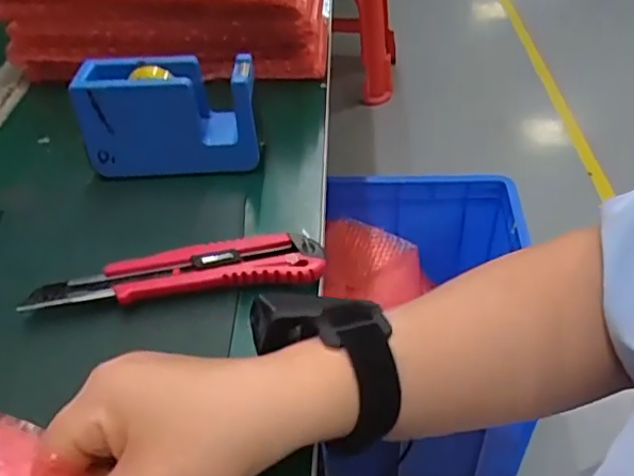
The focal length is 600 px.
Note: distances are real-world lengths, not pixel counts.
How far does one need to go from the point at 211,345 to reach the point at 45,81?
0.361m

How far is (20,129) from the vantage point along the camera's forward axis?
0.547m

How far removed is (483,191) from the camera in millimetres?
1076

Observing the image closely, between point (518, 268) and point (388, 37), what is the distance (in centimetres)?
189.6

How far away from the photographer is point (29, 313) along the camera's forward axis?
37.0cm

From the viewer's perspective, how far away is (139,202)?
46.9 centimetres

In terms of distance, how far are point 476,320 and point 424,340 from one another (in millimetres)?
29

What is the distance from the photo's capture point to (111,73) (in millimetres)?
449

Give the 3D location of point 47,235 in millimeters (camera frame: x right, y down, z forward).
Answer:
(-194, -2, 443)

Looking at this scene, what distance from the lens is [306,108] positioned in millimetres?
565

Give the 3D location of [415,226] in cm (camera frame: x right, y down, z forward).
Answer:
(18.7, -2.1, 113.0)

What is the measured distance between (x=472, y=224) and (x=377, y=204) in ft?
0.611

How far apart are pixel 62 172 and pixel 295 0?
0.247 metres

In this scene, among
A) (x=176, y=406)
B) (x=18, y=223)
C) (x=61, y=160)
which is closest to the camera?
(x=176, y=406)

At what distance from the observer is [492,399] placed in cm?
30.7

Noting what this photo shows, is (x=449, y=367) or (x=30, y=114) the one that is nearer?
(x=449, y=367)

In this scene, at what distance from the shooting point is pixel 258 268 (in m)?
0.375

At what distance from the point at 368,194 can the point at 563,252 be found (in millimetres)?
769

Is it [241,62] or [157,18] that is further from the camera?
[157,18]

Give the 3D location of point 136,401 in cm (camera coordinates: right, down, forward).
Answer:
(-7.2, 6.6, 24.4)

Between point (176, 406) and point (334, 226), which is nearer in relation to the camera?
point (176, 406)

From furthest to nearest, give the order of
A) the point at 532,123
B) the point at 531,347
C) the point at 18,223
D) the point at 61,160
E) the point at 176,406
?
1. the point at 532,123
2. the point at 61,160
3. the point at 18,223
4. the point at 531,347
5. the point at 176,406

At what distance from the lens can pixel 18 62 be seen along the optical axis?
0.586 metres
